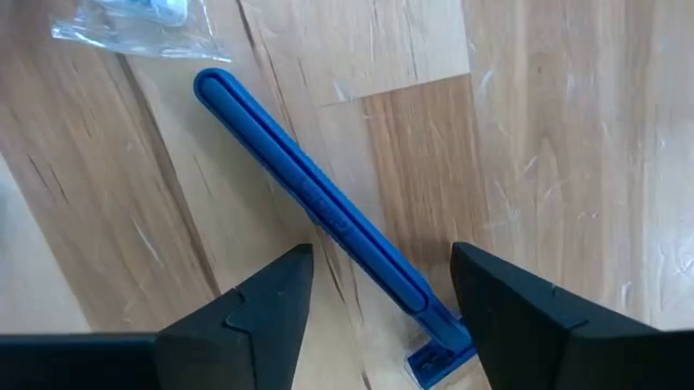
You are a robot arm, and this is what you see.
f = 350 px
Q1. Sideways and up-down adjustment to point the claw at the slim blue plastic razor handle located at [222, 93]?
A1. The offset is 0.041m to the left and 0.049m up.

